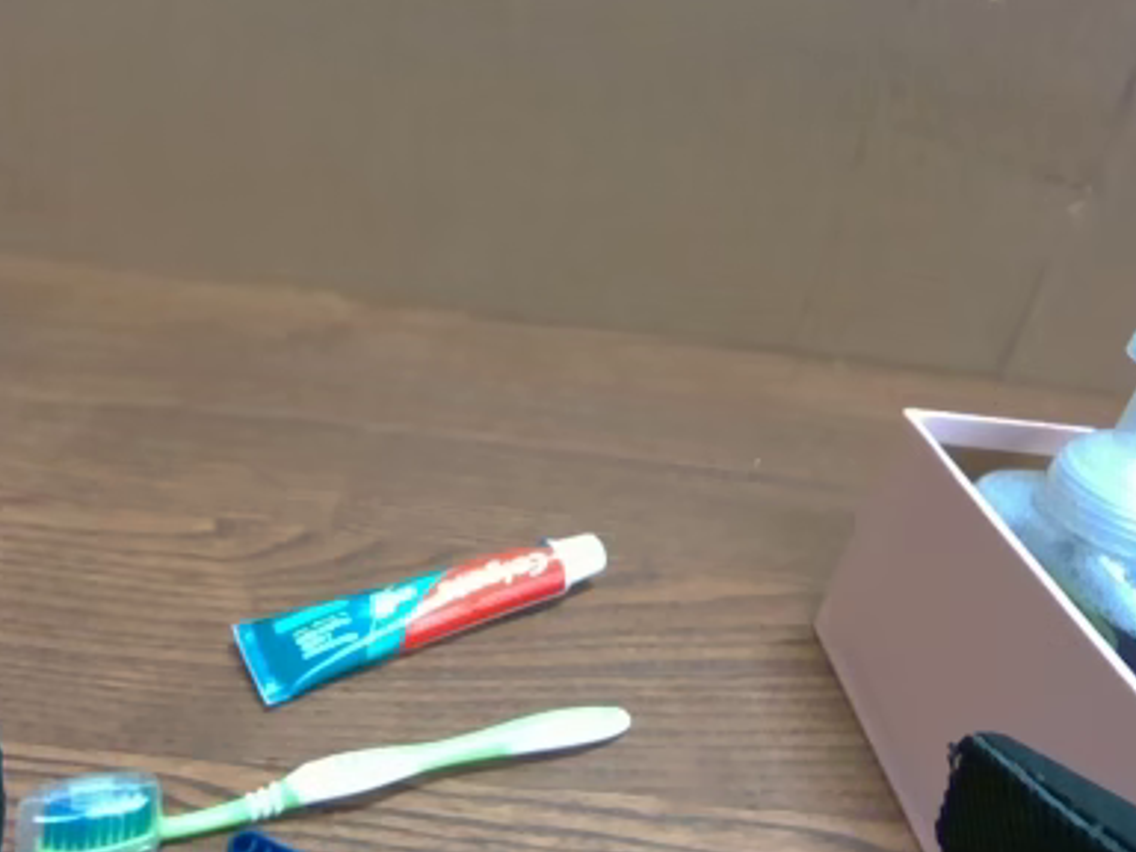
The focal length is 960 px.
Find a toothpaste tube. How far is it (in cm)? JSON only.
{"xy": [341, 634], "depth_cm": 33.3}
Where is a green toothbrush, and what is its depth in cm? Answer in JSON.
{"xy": [93, 823], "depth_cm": 24.9}
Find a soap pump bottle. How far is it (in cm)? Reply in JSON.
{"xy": [1110, 516], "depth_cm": 27.1}
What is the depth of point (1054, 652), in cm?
25.9
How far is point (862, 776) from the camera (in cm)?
32.6
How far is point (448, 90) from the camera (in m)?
0.549
